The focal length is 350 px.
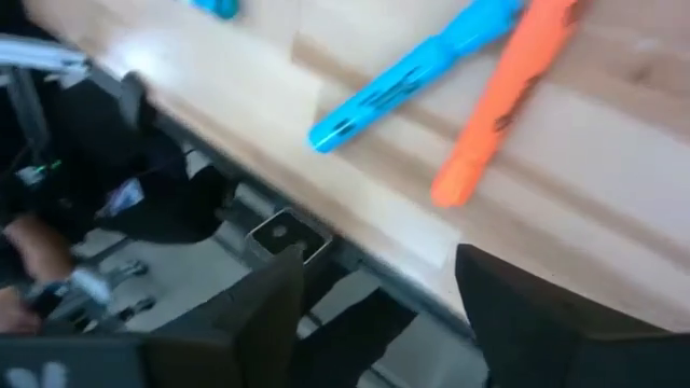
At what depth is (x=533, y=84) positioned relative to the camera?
136 mm

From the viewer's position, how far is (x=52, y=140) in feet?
1.59

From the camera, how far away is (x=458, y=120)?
0.17 metres

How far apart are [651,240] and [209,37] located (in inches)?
10.81

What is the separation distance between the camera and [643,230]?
14.5 cm

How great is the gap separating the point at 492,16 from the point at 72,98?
0.53 metres

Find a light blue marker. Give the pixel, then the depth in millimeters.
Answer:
(415, 73), 152 millimeters

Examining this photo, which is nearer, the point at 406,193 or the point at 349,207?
the point at 406,193

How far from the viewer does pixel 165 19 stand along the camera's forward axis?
0.26 metres

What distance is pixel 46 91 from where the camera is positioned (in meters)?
0.44

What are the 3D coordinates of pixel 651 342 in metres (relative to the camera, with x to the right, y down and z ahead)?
(0.040, 0.019, 0.045)

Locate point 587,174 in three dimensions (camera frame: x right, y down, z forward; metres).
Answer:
(0.103, -0.009, 0.148)

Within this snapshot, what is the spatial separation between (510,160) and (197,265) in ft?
8.62

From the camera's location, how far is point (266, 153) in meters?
0.26

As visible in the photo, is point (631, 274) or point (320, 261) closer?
point (631, 274)

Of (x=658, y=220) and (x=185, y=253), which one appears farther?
(x=185, y=253)

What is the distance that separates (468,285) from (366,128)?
0.407 feet

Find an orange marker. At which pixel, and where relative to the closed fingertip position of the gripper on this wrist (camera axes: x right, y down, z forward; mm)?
(505,99), offset (53, -57, 30)

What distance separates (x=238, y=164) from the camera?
0.932 feet
